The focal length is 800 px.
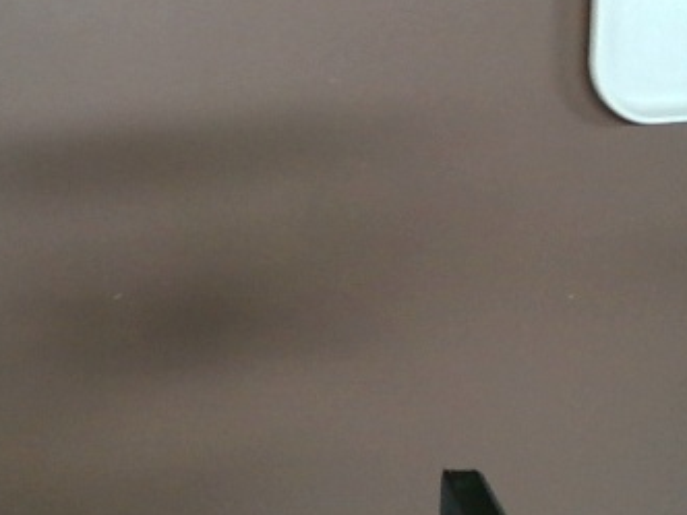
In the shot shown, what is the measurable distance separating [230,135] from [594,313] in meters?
0.22

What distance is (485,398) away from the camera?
1.463 feet

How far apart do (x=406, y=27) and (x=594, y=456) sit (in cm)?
26.3

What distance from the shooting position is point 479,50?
0.39 meters

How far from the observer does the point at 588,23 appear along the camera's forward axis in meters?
0.40

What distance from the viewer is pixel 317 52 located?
1.205ft

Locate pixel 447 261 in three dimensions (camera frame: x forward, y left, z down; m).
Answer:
(0.416, -0.052, 0.001)

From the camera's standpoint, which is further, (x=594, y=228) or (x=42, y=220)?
(x=594, y=228)

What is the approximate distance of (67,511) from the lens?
40.7 cm

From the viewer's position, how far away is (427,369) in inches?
17.00

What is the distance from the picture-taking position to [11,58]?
1.096ft

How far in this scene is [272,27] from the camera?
35.8 centimetres

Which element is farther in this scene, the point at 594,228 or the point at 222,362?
the point at 594,228

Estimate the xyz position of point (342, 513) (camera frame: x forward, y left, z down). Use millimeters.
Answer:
(446, 2, 137)

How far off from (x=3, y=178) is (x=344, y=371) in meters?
0.19

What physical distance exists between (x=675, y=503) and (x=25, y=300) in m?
0.38

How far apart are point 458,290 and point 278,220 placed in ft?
0.34

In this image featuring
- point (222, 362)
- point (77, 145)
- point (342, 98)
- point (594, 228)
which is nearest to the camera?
point (77, 145)

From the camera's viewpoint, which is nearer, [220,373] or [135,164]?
[135,164]

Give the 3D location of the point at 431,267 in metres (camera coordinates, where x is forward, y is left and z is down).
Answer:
(0.415, -0.043, 0.004)

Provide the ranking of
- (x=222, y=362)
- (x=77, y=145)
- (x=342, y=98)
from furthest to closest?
(x=222, y=362) > (x=342, y=98) > (x=77, y=145)

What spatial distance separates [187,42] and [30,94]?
0.07 m

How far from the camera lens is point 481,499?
0.465 feet
